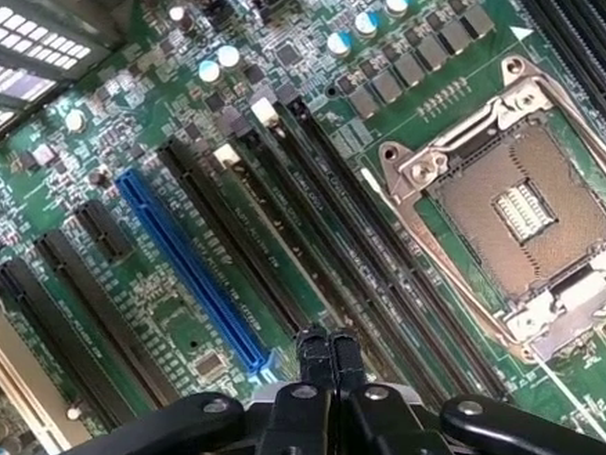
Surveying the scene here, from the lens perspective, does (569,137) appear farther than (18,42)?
Yes

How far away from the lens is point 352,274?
0.208m

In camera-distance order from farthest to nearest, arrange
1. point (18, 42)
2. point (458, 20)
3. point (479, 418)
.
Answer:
point (458, 20), point (18, 42), point (479, 418)

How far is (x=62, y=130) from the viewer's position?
0.212 metres

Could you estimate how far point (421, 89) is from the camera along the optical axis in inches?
8.05

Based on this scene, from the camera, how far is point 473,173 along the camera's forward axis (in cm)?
20.5

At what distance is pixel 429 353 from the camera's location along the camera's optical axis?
21.2 cm

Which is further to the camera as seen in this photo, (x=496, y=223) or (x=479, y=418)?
(x=496, y=223)

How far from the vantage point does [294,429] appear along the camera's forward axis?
9.7 centimetres

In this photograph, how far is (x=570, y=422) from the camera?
0.215m

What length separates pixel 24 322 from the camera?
22.0cm

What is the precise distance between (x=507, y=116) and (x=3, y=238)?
20.4 centimetres

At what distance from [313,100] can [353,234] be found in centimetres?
5.3

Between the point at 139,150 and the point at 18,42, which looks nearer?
the point at 18,42

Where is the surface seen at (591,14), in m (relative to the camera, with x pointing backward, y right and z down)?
(-0.197, 0.106, -0.078)

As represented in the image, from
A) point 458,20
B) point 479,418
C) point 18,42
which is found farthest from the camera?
point 458,20

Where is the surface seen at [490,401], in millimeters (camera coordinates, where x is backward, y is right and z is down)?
(-110, 37, 34)

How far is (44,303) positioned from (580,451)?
19.2cm

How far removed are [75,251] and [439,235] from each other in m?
0.143

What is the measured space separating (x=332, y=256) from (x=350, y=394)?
9.3 cm

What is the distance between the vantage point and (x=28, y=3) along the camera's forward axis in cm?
14.5

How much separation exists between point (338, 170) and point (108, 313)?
105mm

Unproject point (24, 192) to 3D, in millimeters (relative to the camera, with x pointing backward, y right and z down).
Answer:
(-215, -112, -14)
